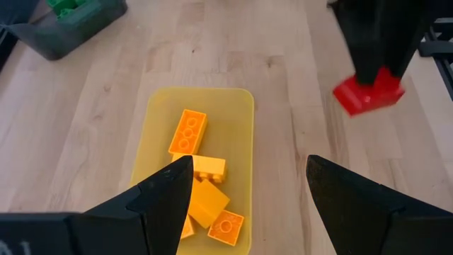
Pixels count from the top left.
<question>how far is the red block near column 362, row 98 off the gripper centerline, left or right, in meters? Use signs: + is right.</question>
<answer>+0.102</answer>
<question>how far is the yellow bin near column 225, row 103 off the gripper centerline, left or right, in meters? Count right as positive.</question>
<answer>-0.014</answer>
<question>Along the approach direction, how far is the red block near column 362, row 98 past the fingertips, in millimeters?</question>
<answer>92</answer>
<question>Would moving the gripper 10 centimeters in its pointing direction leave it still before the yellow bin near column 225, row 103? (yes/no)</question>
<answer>yes</answer>
